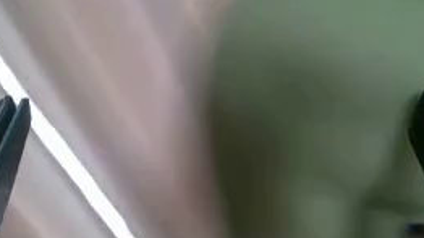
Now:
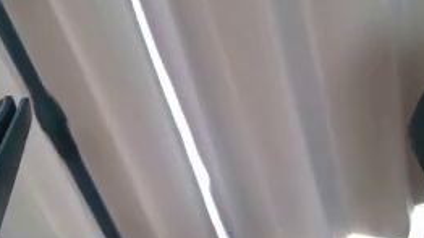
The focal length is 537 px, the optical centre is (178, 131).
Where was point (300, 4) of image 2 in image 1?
[186, 25]
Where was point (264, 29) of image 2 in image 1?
[152, 60]
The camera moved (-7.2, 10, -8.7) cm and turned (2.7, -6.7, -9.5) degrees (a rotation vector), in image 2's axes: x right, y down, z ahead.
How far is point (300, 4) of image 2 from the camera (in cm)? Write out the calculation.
Same point in image 1: (186, 25)
Lens distortion: small
Without the rotation = (186, 25) rotated by (-2.7, 6.7, 9.5) degrees = (264, 58)
Parallax in y = 58 − 4 = 54 px
Pixels from centre = 58 − 131 = -73 px
Depth = (focal length × move down − pixels from centre × move ahead) / parallax = (537 × 10 − (-73) × (-8.7)) / 54 = (5370 − 635.1) / 54 = 4734.9 / 54 = 87.7 cm
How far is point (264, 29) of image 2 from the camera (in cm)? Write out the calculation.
Same point in image 1: (152, 60)
Lens distortion: small
Without the rotation = (152, 60) rotated by (-2.7, 6.7, 9.5) degrees = (225, 87)
Parallax in y = 87 − 29 = 58 px
Pixels from centre = 87 − 131 = -44 px
Depth = (focal length × move down − pixels from centre × move ahead) / parallax = (537 × 10 − (-44) × (-8.7)) / 58 = (5370 − 382.8) / 58 = 4987.2 / 58 = 86.0 cm
